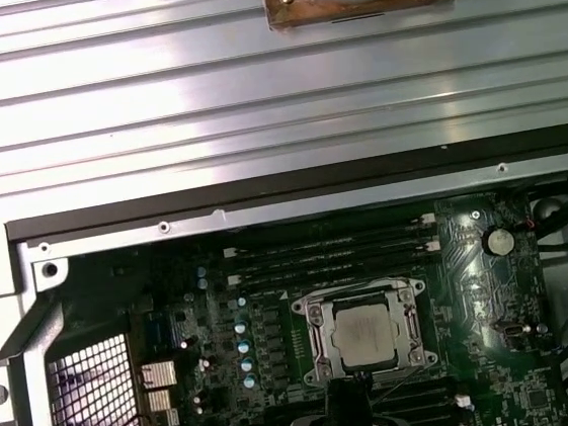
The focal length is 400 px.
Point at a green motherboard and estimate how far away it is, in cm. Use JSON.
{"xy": [241, 339], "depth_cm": 31.3}
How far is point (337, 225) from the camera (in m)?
0.314
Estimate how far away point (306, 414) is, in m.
0.308
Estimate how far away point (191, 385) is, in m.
0.313
